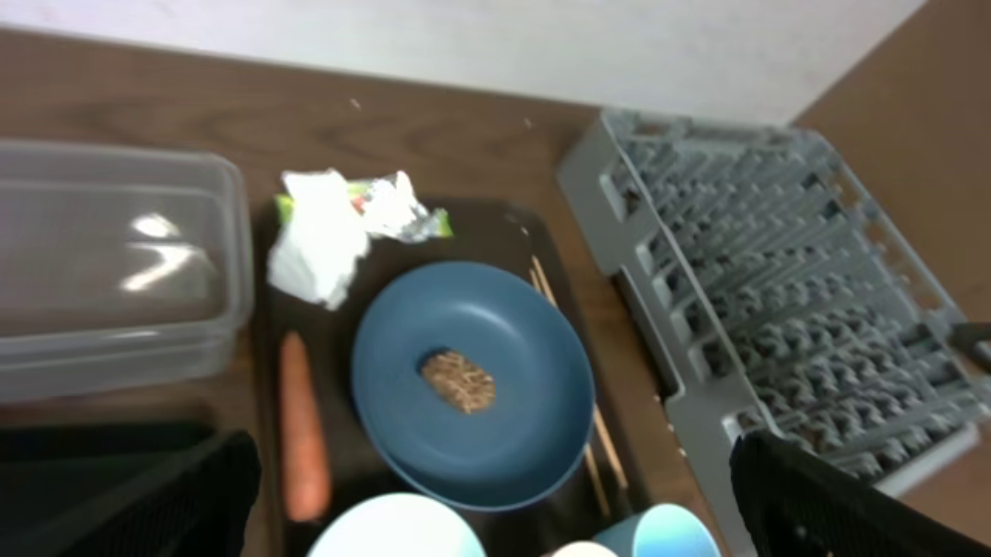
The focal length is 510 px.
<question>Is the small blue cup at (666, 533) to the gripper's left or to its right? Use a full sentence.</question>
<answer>Aligning the TCP with the small blue cup at (666, 533) requires a shift to the right.</answer>
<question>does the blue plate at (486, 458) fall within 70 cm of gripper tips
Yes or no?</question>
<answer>Yes</answer>
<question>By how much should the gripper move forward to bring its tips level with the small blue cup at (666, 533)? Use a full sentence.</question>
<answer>The forward offset of the small blue cup at (666, 533) from the gripper's fingertips along the tool axis is 182 mm.</answer>
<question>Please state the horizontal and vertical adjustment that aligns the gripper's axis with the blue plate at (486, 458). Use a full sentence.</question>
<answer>In the gripper frame, pointing the fingers straight at the blue plate at (486, 458) calls for a shift of 10 mm left and 239 mm down.</answer>
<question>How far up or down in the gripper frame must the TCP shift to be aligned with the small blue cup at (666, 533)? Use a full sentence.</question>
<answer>The up/down move of the end effector in its own frame that lines it up with the small blue cup at (666, 533) is 264 mm down.</answer>
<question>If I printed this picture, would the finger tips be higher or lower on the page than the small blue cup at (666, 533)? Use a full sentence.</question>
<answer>The finger tips are higher in the picture.</answer>
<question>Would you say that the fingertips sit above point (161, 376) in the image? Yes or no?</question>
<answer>No.</answer>
